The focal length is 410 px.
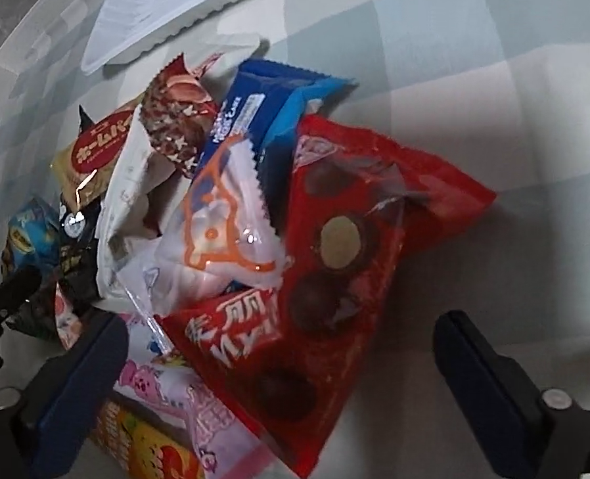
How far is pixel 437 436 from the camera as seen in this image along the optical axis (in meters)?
0.124

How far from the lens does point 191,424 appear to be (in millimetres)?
153

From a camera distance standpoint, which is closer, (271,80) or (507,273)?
(507,273)

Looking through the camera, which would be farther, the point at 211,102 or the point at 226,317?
the point at 211,102

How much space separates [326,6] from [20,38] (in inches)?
22.26

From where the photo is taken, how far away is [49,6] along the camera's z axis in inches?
16.36

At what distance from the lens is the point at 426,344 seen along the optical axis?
133 millimetres

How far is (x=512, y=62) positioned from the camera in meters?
0.133

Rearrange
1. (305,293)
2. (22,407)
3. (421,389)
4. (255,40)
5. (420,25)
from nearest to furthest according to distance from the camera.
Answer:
(22,407), (305,293), (421,389), (420,25), (255,40)

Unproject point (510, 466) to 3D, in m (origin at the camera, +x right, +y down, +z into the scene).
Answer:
(0.044, 0.048, 0.065)

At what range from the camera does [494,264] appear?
126 mm

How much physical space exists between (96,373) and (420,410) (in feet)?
0.345

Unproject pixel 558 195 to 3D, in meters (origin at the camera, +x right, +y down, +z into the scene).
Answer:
(0.092, -0.013, 0.117)

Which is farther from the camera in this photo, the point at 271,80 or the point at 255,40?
the point at 255,40

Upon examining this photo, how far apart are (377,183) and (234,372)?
2.81 inches

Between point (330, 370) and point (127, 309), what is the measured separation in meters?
0.136

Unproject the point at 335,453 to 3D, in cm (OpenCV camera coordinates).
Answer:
(1.6, 8.3, 14.0)

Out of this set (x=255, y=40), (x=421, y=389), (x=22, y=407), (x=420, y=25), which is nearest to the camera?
(x=22, y=407)

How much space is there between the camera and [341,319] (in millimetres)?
109

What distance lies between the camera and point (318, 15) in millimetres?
191

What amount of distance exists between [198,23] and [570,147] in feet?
0.797

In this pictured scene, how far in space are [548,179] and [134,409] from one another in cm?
22.5

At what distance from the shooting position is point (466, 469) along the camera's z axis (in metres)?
0.116
